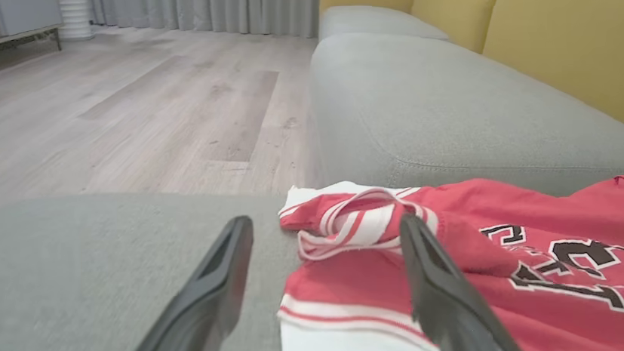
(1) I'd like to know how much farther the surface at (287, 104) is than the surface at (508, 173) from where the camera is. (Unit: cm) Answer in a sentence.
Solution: Along the optical axis, the surface at (287, 104) is offset behind the surface at (508, 173) by 122.2 cm.
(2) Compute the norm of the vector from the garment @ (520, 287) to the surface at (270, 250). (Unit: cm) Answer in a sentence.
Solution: The distance of the garment @ (520, 287) from the surface at (270, 250) is about 16.7 cm.
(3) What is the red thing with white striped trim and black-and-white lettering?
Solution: It is a piece of clothing, like a sports jersey.
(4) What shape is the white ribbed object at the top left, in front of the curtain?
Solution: Roughly cylindrical
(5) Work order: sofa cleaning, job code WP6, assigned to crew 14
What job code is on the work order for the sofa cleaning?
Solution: The job code is WP6.
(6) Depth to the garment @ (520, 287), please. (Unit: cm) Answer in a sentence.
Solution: Along the camera's viewing axis, the garment @ (520, 287) is 20.2 cm out.
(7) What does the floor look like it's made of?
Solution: It looks like wood or wood-effect planks.
